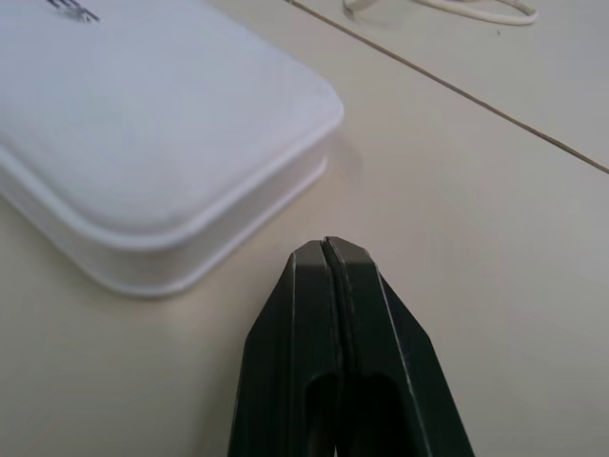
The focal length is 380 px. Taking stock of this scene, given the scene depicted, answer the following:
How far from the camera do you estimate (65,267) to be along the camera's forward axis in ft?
0.315

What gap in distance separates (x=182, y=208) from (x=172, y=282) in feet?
0.074

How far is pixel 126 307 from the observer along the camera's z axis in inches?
3.64

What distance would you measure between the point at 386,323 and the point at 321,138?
64mm

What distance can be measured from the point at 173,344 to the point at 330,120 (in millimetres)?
76

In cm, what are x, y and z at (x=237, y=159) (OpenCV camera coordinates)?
(-1.5, -1.6, 8.9)

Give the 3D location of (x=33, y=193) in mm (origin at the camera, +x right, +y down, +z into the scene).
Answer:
(-57, -7, 80)

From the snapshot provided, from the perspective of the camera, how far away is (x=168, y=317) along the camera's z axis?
0.306ft

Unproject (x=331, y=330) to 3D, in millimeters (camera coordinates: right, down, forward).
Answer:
(5, 17, 61)

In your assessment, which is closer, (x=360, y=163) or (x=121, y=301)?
(x=121, y=301)

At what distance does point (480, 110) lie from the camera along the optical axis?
18.0 centimetres

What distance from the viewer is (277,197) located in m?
0.113

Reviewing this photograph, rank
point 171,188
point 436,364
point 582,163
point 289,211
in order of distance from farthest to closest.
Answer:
point 582,163
point 289,211
point 171,188
point 436,364

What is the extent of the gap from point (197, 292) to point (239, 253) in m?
0.016

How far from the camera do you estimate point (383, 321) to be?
0.063 meters

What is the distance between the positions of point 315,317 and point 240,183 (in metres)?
0.039

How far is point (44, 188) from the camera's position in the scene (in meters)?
0.078

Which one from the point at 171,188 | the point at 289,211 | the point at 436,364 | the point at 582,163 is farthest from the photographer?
the point at 582,163

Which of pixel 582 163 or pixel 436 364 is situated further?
pixel 582 163

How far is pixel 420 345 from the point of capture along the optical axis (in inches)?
2.38

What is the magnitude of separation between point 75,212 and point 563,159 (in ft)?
0.636

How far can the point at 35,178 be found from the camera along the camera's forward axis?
0.259 ft

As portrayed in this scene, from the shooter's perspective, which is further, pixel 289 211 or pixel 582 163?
pixel 582 163
